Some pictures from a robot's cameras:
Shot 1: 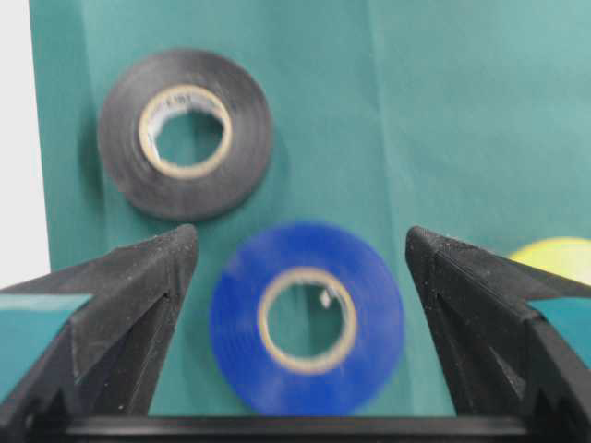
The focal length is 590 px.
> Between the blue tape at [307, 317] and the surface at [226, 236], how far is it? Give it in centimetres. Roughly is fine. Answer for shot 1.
Just about 5 cm.
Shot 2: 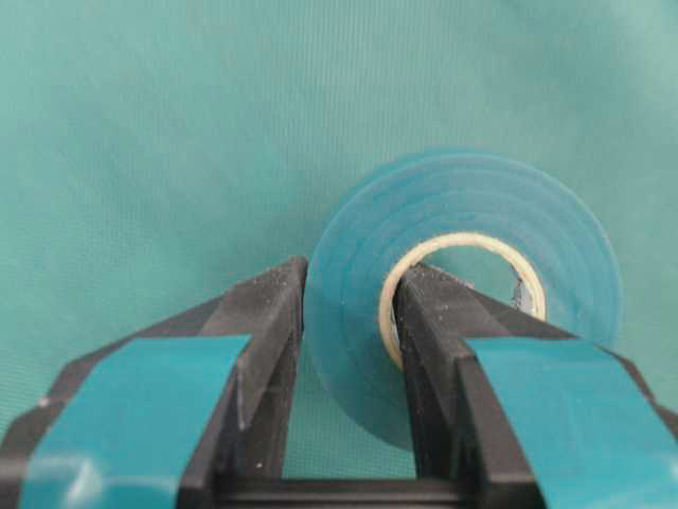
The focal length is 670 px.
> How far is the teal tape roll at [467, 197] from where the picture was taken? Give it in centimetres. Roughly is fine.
That's 14 cm.
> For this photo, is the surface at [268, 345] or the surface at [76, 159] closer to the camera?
The surface at [268, 345].
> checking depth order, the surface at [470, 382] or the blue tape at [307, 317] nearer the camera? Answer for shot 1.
The surface at [470, 382] is nearer.
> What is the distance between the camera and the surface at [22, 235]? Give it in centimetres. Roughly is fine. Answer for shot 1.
Looks like 20 cm.
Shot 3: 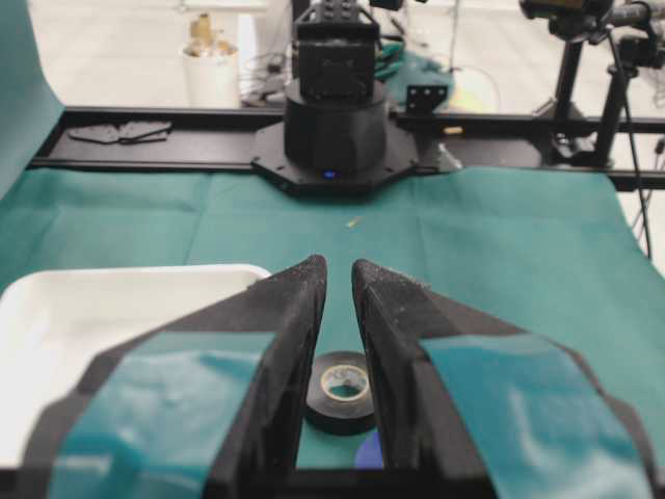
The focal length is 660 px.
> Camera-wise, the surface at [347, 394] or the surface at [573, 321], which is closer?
That's the surface at [347, 394].
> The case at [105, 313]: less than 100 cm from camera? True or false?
true
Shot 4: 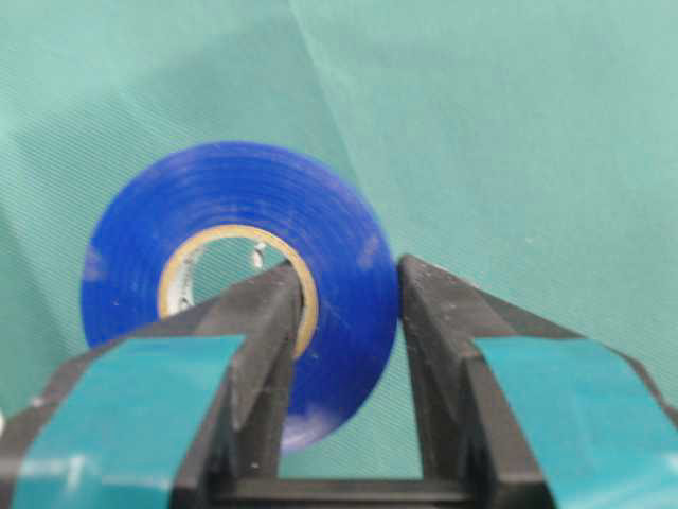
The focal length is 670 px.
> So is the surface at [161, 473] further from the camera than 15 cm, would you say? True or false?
false
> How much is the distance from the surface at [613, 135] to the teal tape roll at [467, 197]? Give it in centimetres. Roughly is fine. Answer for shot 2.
~8 cm
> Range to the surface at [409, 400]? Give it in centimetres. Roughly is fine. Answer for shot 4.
Depth: 23 cm.
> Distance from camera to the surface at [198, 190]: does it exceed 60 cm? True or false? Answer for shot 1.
false
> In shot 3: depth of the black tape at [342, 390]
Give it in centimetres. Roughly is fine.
It's about 51 cm away.
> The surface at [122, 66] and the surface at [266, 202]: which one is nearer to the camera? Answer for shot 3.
The surface at [266, 202] is closer to the camera.
